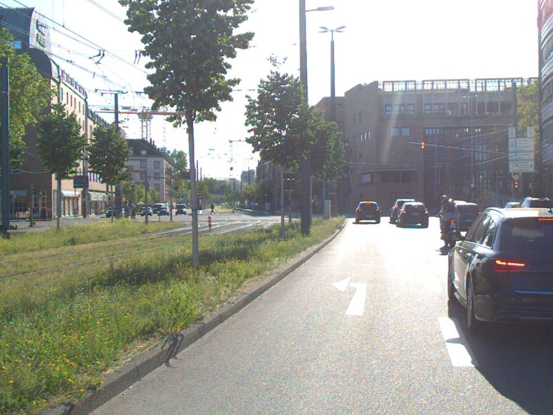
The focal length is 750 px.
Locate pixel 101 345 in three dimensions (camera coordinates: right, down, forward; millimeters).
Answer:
(-1555, 1169, 6851)

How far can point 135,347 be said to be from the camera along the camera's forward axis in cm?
734

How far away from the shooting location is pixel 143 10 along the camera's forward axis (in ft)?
43.3

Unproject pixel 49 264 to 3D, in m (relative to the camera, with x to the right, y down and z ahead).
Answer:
(-6.45, 1.54, 21.98)

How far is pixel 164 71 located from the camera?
549 inches

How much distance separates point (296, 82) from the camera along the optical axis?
2492cm

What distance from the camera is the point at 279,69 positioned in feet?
83.6

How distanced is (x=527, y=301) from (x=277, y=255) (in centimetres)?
1089

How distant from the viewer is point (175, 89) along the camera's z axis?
13085 mm

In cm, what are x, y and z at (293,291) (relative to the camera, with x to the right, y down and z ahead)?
(30, 137, 1304)

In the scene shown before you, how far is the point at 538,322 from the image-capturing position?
24.7ft

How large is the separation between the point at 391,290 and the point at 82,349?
7415 millimetres

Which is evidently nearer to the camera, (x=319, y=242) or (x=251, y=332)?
(x=251, y=332)

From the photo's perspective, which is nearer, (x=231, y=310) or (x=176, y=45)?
(x=231, y=310)

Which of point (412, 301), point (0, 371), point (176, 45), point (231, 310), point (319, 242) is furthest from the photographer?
point (319, 242)

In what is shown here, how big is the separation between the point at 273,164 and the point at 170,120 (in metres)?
11.9

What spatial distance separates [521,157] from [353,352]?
203 feet

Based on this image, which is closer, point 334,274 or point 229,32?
point 229,32

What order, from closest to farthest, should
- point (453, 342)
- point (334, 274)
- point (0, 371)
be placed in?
point (0, 371) → point (453, 342) → point (334, 274)

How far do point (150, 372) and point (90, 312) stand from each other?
205 cm

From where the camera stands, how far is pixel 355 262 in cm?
1908

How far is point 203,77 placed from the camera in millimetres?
13411

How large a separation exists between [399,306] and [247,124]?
15492mm
